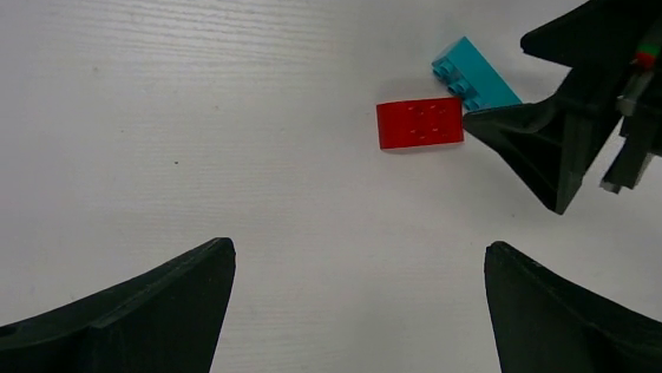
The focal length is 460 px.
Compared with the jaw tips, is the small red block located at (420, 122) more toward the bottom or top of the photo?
The small red block located at (420, 122) is closer to the top edge than the jaw tips.
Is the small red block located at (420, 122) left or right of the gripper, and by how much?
My estimate is 3.7 centimeters right.
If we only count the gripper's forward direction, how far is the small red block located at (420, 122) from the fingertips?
Close to 15.8 centimeters.
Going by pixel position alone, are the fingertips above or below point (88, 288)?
The fingertips appear above point (88, 288) in the picture.
